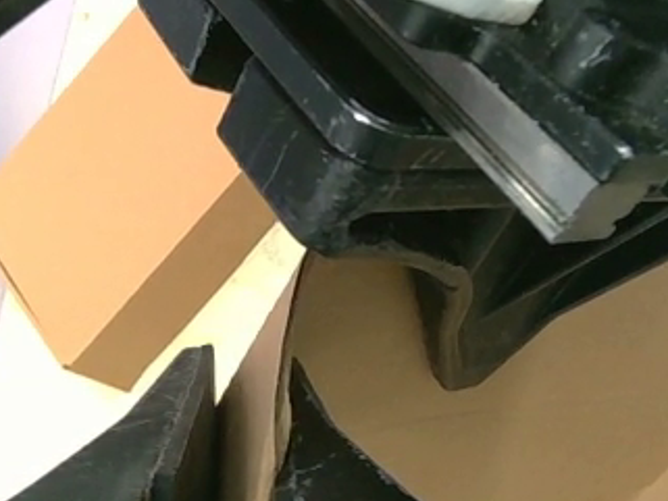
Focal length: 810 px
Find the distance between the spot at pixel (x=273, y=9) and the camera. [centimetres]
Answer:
8.7 cm.
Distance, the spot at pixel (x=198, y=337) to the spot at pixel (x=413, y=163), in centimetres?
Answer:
49.4 cm.
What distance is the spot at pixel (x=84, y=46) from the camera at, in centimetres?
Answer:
70.5 cm.
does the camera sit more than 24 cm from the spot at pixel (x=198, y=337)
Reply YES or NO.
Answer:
YES.
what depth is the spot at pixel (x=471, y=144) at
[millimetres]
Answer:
77 mm.
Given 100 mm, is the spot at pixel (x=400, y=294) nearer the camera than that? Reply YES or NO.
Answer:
NO.
